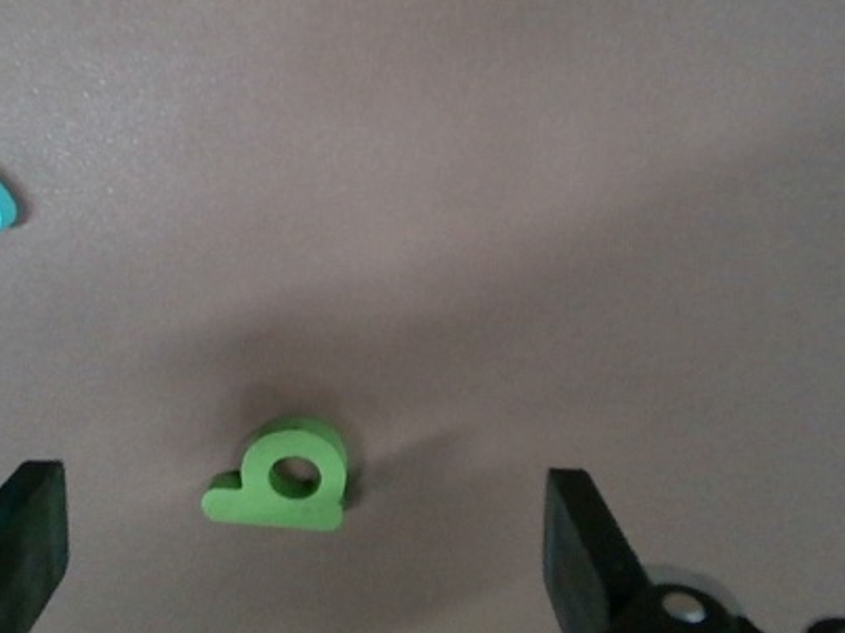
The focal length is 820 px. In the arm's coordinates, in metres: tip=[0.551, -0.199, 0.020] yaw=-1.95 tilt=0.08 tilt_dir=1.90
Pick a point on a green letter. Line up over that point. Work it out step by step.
Green letter: at (284, 480)
Going straight down, the gripper lands at: (316, 464)
Error right in the picture ≈ -0.008 m
Error up in the picture ≈ -0.007 m
Picture right, in the arm's axes = (cos(yaw), sin(yaw)) = (cos(-1.95), sin(-1.95)) = (-0.370, -0.929)
Picture up, in the arm's axes = (-sin(yaw), cos(yaw)) = (0.929, -0.370)
Move = error right * picture right + error up * picture up = -0.008 * (-0.370, -0.929) + (-0.007) * (0.929, -0.370) = (-0.004, 0.010) m
Goal = tip + move = (0.551, -0.199) + (-0.004, 0.010) = (0.547, -0.189) m
Length of the move = sqrt((-0.004)^2 + 0.010^2) = 0.011 m
Lined up already (within 0.02 m)? 0.011 < 0.02, so yes
